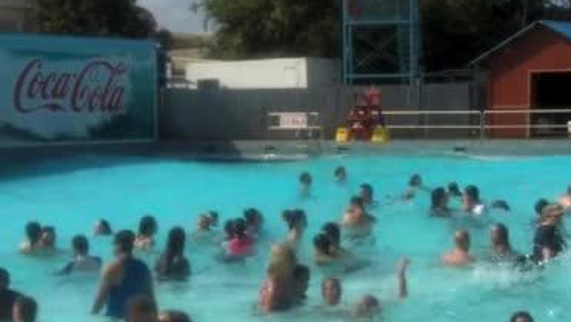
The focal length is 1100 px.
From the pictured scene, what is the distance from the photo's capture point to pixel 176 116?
35273 mm

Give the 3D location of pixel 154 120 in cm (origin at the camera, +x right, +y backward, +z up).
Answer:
(-402, -3409, 124)

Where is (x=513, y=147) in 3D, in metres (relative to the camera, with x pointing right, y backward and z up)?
(5.53, -26.46, 0.33)

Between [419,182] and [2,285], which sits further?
[419,182]

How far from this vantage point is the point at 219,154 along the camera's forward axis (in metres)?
30.6

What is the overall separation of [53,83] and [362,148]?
9.22 m

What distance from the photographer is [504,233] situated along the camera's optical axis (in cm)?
1241

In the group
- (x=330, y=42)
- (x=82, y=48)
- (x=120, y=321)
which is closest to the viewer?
(x=120, y=321)

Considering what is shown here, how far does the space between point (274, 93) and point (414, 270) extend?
2080cm

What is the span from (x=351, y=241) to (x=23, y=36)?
1707 centimetres

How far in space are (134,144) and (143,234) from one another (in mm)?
18838

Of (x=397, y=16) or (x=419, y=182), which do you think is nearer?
(x=419, y=182)

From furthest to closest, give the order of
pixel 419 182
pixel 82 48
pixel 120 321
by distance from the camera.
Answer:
pixel 82 48, pixel 419 182, pixel 120 321

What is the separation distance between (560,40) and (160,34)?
35.0 metres

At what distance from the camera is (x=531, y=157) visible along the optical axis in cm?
2598

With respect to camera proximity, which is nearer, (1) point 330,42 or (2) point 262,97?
(2) point 262,97

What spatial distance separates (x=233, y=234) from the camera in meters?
14.7

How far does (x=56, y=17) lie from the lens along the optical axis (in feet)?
169

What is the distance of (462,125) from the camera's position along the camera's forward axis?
105 feet

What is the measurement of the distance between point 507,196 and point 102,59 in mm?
14619

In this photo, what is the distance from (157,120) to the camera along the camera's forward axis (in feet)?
114

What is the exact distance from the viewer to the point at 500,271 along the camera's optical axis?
1214 cm

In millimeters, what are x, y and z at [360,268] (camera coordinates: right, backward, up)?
(933, -13609, -1332)
